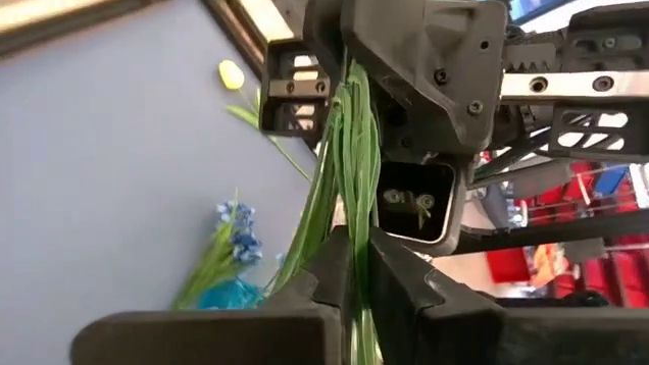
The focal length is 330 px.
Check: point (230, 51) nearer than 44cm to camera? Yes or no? No.
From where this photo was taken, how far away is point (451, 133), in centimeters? 12.9
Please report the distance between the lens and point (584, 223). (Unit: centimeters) 60.5
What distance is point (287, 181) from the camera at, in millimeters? 644
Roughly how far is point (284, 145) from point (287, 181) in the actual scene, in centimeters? 7.6
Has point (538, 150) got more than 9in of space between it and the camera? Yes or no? No.
